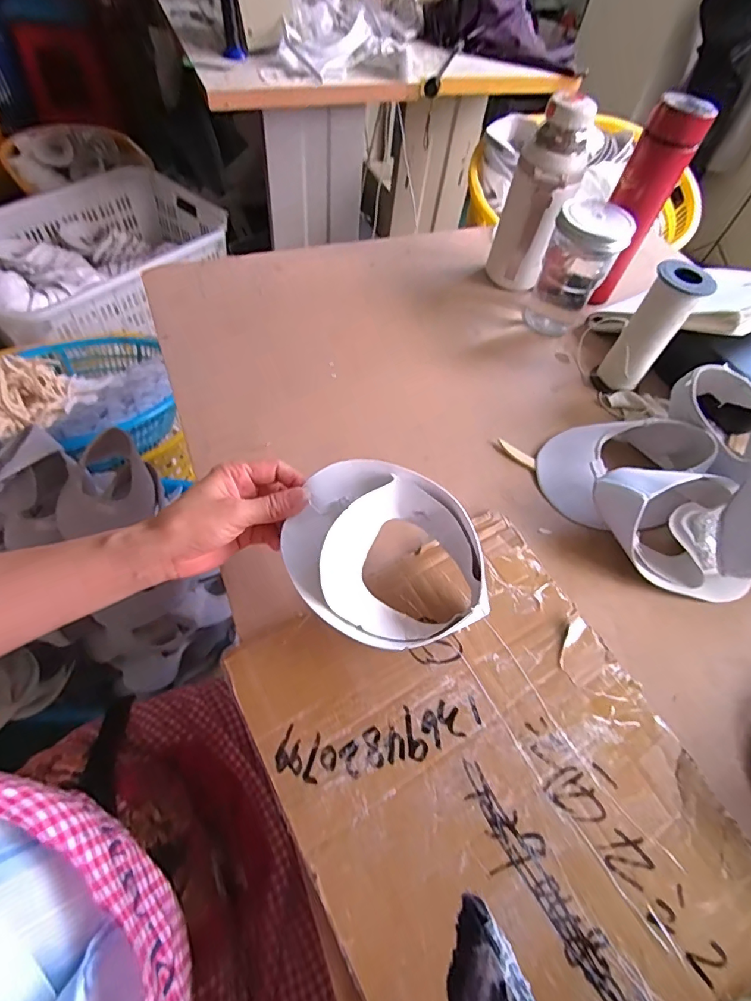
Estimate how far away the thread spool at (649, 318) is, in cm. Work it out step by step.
Endpoints: (699, 267), (599, 389)
Physical size ≈ 17.6 cm
Size in the image = √((699 - 599)² + (389 - 267)²) = 158 px
Focal length ≈ 470 px
Depth = focal length · physical size / size in the image = 470 · 17.6 / 158 = 52.4 cm
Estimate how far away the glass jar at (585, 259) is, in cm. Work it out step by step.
Endpoints: (607, 201), (541, 334)
Physical size ≈ 18.7 cm
Size in the image = √((607 - 541)² + (334 - 201)²) = 148 px
Depth = focal length · physical size / size in the image = 470 · 18.7 / 148 = 59.4 cm
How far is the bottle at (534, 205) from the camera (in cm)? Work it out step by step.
Endpoints: (575, 94), (510, 291)
Physical size ≈ 26.1 cm
Size in the image = √((575 - 510)² + (291 - 94)²) = 207 px
Depth = focal length · physical size / size in the image = 470 · 26.1 / 207 = 59.3 cm
